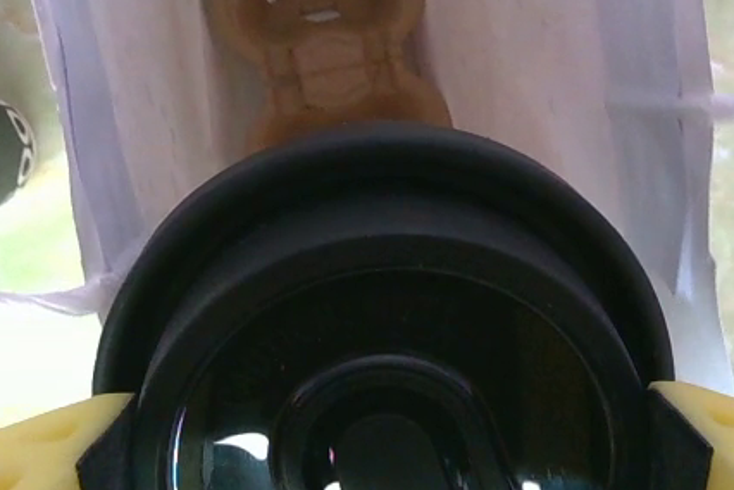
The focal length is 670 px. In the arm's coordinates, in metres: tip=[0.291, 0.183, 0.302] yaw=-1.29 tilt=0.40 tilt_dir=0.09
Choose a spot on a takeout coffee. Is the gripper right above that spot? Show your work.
Takeout coffee: at (385, 383)
Going straight down, the gripper lands at: (393, 423)
Gap right in the image ≈ -0.002 m
Gap up in the image ≈ 0.009 m
Image right, in the arm's axes = (cos(yaw), sin(yaw)) = (cos(-1.29), sin(-1.29)) = (0.277, -0.961)
Image up, in the arm's axes = (-sin(yaw), cos(yaw)) = (0.961, 0.277)
Move = gap right * image right + gap up * image up = -0.002 * (0.277, -0.961) + 0.009 * (0.961, 0.277) = (0.008, 0.004) m
Target = tip + move = (0.291, 0.183) + (0.008, 0.004) = (0.299, 0.187) m
Length of the move = sqrt(0.008^2 + 0.004^2) = 0.009 m
Lined up (within 0.02 m)? 0.009 < 0.02, so yes
